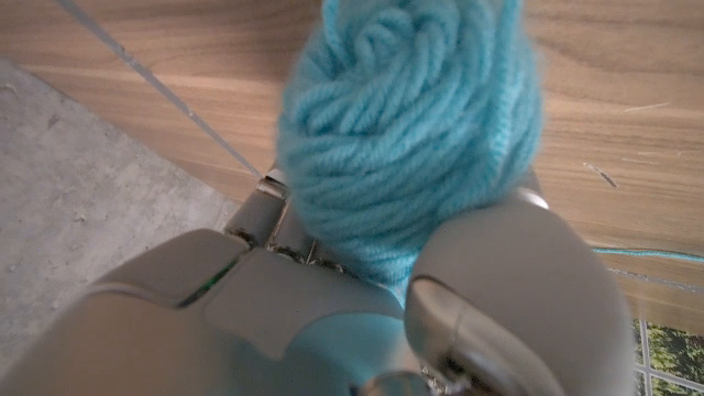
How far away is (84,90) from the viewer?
29.9 centimetres

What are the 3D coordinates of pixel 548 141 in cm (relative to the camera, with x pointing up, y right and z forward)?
(3.9, 12.3, 15.6)

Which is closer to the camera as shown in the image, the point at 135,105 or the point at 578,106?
the point at 578,106

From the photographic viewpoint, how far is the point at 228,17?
144 millimetres

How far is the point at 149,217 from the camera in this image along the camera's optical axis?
455 millimetres

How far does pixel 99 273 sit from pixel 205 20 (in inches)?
18.15

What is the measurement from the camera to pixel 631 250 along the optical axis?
0.804ft

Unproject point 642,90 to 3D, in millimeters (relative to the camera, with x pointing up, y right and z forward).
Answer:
(50, 133, 114)

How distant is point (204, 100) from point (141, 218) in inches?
13.38

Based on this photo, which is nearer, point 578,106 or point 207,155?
point 578,106

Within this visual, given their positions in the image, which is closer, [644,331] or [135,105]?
[135,105]

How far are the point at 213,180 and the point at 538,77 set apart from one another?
1.787 ft

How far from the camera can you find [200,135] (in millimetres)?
315

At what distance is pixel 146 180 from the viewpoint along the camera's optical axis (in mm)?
441

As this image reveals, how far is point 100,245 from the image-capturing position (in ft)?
1.297

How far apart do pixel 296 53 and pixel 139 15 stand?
114 mm

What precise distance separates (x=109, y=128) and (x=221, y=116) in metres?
0.277

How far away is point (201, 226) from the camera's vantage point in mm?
561

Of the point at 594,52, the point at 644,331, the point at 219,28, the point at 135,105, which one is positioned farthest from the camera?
the point at 644,331

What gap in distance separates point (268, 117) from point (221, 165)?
0.218 m

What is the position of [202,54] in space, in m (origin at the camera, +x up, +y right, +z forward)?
(0.103, -0.113, 0.179)

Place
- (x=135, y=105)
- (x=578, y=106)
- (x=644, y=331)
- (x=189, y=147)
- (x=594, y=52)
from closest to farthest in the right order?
1. (x=594, y=52)
2. (x=578, y=106)
3. (x=135, y=105)
4. (x=189, y=147)
5. (x=644, y=331)

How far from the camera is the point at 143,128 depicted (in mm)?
352
